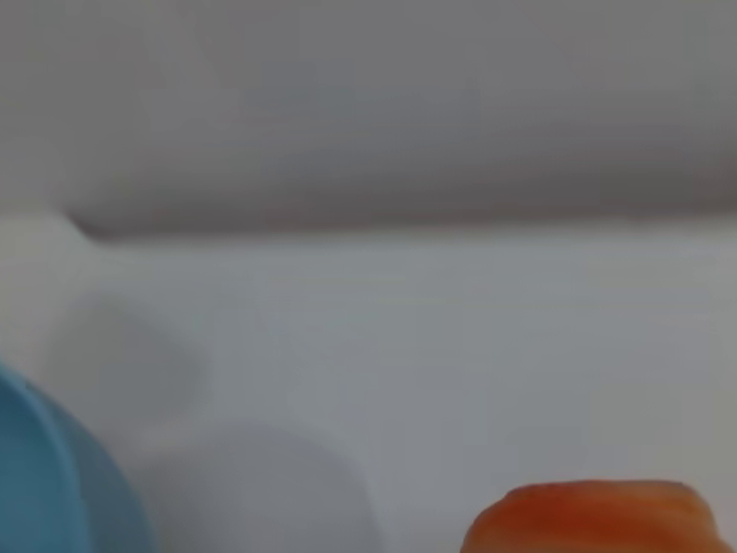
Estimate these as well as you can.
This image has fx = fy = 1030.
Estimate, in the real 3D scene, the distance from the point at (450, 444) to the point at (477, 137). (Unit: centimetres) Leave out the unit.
12.9

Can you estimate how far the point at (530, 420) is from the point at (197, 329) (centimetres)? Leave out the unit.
16.9

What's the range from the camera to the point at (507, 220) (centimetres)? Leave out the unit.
46.0

